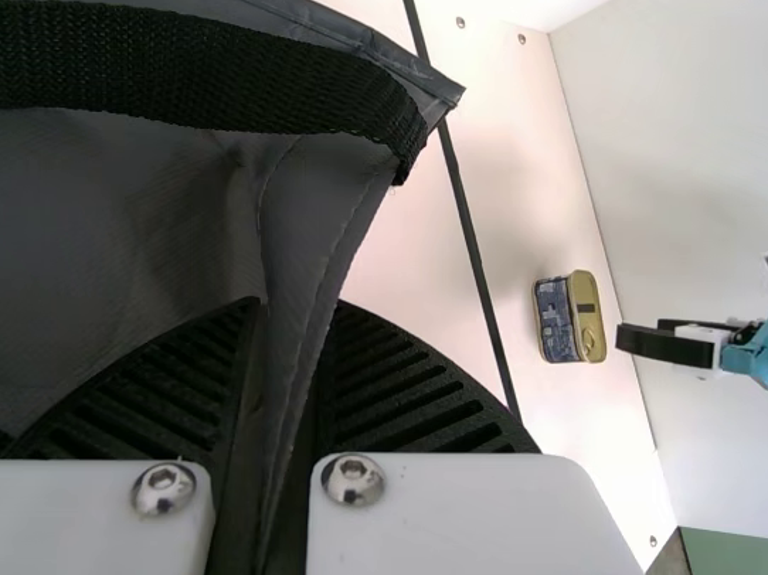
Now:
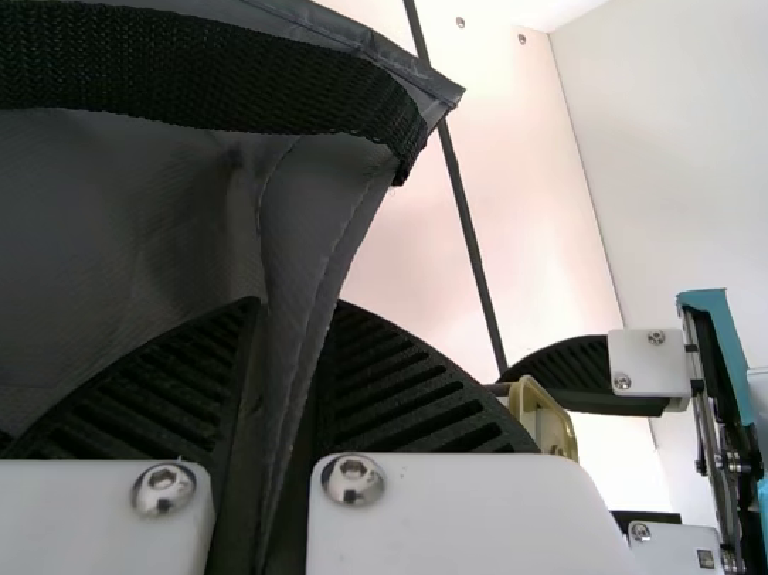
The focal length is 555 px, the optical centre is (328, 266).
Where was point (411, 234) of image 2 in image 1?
[411, 235]
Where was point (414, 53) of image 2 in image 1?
[414, 52]
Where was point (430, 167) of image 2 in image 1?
[428, 168]
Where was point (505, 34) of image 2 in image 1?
[504, 34]
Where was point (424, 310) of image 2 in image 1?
[424, 312]
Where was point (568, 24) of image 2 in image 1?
[568, 24]
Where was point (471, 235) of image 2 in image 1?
[471, 236]
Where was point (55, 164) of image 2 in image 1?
[51, 166]
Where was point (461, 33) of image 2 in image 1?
[461, 33]
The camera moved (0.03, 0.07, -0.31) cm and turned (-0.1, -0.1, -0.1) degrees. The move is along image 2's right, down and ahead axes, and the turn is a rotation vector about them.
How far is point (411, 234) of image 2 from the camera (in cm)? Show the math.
Same point in image 1: (411, 235)
Lens distortion: small
Without the rotation = (411, 235) rotated by (0.1, 0.1, 0.1) degrees = (412, 234)
Shift in x = 412 - 411 = 1 px, too small to triangulate
Depth ≈ 49.8 cm
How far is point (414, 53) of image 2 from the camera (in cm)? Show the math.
Same point in image 1: (414, 52)
Lens distortion: small
Without the rotation = (414, 52) rotated by (0.1, 0.1, 0.1) degrees = (415, 51)
Shift in y = 51 - 53 = -2 px, too small to triangulate
Depth ≈ 55.5 cm
